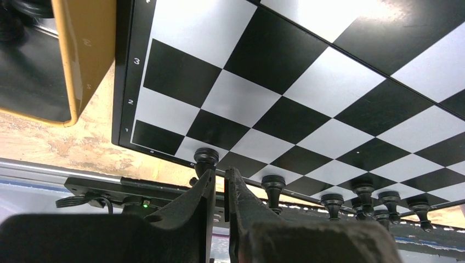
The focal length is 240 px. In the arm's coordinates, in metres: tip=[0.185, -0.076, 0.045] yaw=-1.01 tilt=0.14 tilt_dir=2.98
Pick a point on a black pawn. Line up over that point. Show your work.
Black pawn: pixel (206, 157)
Where the gripper would land: (227, 148)
Offset right in the image ≈ -0.014 m
Offset up in the image ≈ -0.009 m
Image right, in the arm's axes = (cos(yaw), sin(yaw)) = (cos(-1.01), sin(-1.01)) = (0.532, -0.847)
Image up, in the arm's axes = (-sin(yaw), cos(yaw)) = (0.847, 0.532)
Move = offset right * image right + offset up * image up = -0.014 * (0.532, -0.847) + (-0.009) * (0.847, 0.532) = (-0.015, 0.007) m
Goal = tip + move = (0.185, -0.076) + (-0.015, 0.007) = (0.170, -0.069) m
Length of the move = sqrt((-0.015)^2 + 0.007^2) = 0.017 m
Lined up before the move (within 0.02 m)? 0.017 < 0.02, so yes
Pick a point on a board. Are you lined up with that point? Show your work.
Board: pixel (124, 66)
Where the gripper would land: (227, 148)
Offset right in the image ≈ -0.047 m
Offset up in the image ≈ 0.064 m
Image right, in the arm's axes = (cos(yaw), sin(yaw)) = (cos(-1.01), sin(-1.01)) = (0.532, -0.847)
Image up, in the arm's axes = (-sin(yaw), cos(yaw)) = (0.847, 0.532)
Move = offset right * image right + offset up * image up = -0.047 * (0.532, -0.847) + 0.064 * (0.847, 0.532) = (0.029, 0.074) m
Goal = tip + move = (0.185, -0.076) + (0.029, 0.074) = (0.214, -0.002) m
Length of the move = sqrt(0.029^2 + 0.074^2) = 0.079 m
Lined up (within 0.02 m)? 0.079 >= 0.02, so no
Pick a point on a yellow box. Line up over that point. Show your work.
Yellow box: pixel (82, 55)
Where the gripper would land: (227, 148)
Offset right in the image ≈ -0.041 m
Offset up in the image ≈ 0.089 m
Image right, in the arm's axes = (cos(yaw), sin(yaw)) = (cos(-1.01), sin(-1.01)) = (0.532, -0.847)
Image up, in the arm's axes = (-sin(yaw), cos(yaw)) = (0.847, 0.532)
Move = offset right * image right + offset up * image up = -0.041 * (0.532, -0.847) + 0.089 * (0.847, 0.532) = (0.054, 0.082) m
Goal = tip + move = (0.185, -0.076) + (0.054, 0.082) = (0.239, 0.006) m
Length of the move = sqrt(0.054^2 + 0.082^2) = 0.098 m
Lined up before the move (within 0.02 m)? 0.098 >= 0.02, so no
